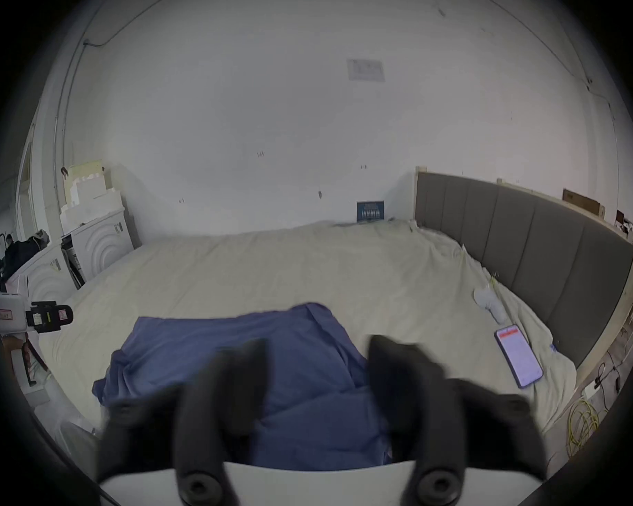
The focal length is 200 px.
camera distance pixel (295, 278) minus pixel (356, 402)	0.369 m.
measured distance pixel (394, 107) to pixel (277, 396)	1.400 m.
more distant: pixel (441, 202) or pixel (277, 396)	Pixel (441, 202).
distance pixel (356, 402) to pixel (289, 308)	0.286 m.
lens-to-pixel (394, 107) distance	0.909 m.
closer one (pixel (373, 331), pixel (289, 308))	Pixel (373, 331).
